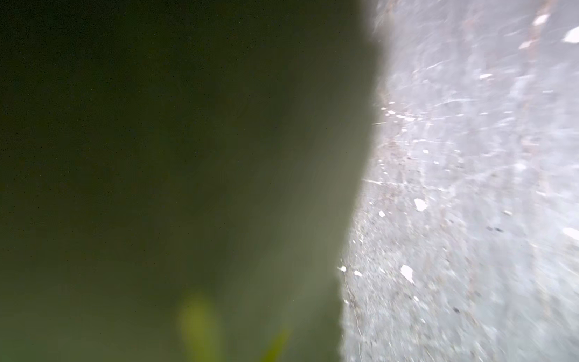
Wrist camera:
Prompt: From where this photo was taken, how far away is the point at column 473, row 125?
A: 294mm
B: 157mm
C: 45mm
D: 84mm
Response: B

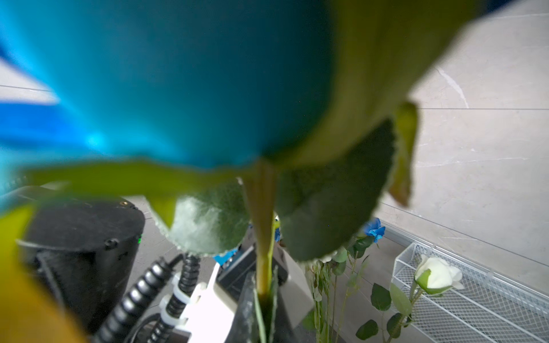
Prompt: From where this photo was taken, how far away is the point at column 406, row 211?
A: 522mm
B: 235mm
C: 157mm
D: 350mm
Response: A

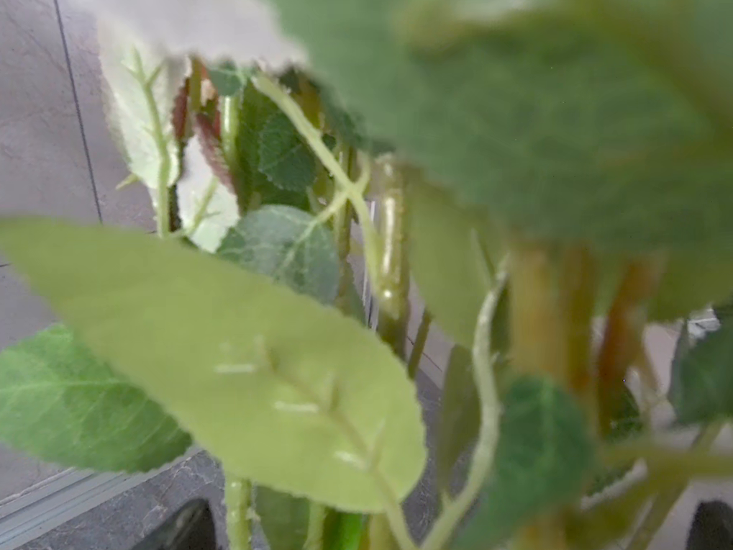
Prompt: From where this photo was taken, how far away is the point at column 174, row 451?
A: 58mm
B: 125mm
Response: B

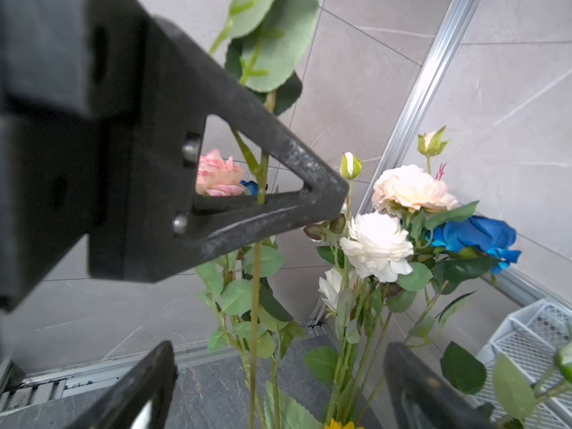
Prompt: From where this photo was taken, how far away is the point at column 524, row 228?
A: 150mm
B: 380mm
C: 239mm
Response: B

